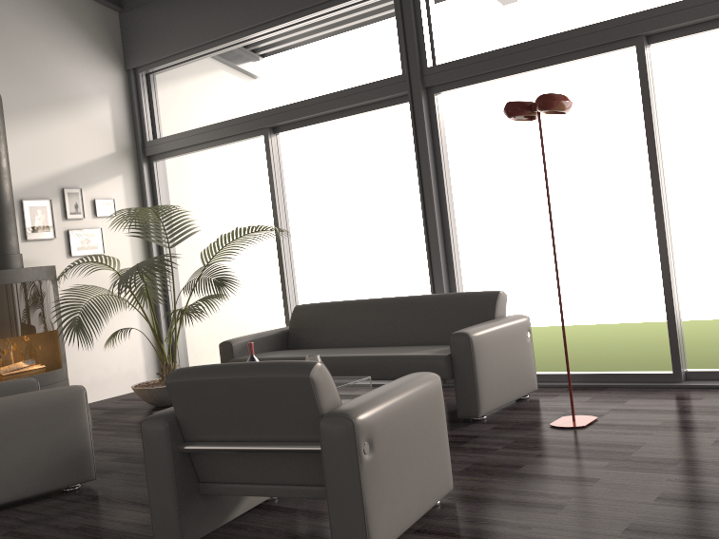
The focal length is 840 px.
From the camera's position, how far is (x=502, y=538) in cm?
302

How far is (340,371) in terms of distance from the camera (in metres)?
5.40

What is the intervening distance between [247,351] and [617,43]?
330 centimetres

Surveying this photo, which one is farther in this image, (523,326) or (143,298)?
(143,298)

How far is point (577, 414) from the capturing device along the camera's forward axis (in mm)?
4852

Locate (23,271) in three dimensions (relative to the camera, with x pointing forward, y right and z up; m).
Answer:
(6.29, -2.52, -0.01)

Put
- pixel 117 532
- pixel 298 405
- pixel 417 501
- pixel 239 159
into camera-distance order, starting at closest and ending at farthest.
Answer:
pixel 298 405, pixel 417 501, pixel 117 532, pixel 239 159

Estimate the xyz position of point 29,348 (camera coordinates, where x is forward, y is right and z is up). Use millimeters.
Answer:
(6485, -2554, -609)

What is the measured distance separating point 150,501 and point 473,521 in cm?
124

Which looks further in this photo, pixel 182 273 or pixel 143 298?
pixel 182 273

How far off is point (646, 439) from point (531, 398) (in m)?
1.35

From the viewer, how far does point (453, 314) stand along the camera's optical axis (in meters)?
5.67

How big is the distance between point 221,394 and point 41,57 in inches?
212

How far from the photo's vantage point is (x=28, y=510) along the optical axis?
4109 mm

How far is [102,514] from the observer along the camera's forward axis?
3.90 m

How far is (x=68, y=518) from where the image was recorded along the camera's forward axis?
12.8ft

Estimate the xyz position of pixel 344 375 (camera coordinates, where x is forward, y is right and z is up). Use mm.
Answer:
(5383, -95, -672)

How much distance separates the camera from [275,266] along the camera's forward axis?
9.62 metres

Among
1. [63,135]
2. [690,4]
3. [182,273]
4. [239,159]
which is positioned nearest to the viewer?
[690,4]

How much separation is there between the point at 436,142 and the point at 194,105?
11.6ft

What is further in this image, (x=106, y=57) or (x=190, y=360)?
(x=190, y=360)

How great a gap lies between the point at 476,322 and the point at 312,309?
4.78 ft

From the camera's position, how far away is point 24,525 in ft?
12.7
